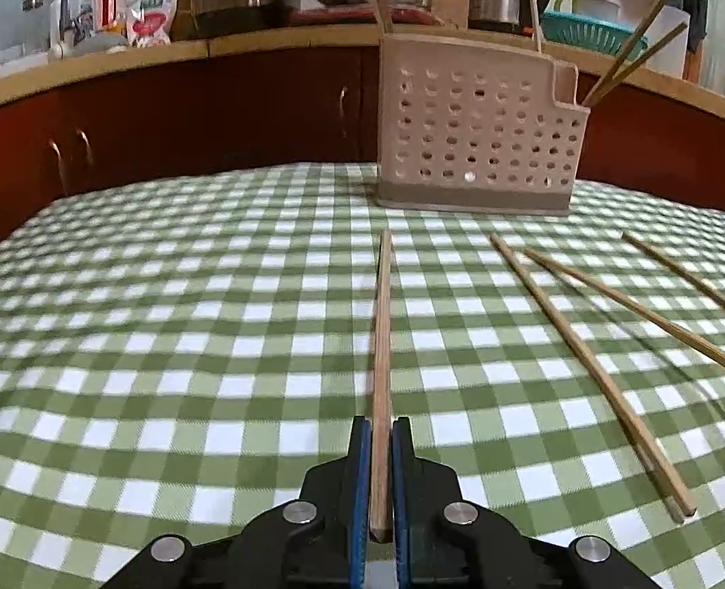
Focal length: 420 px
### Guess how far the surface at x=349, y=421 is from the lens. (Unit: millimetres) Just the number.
158

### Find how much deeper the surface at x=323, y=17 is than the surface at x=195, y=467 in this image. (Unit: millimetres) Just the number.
625

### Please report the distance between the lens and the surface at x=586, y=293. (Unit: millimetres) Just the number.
245

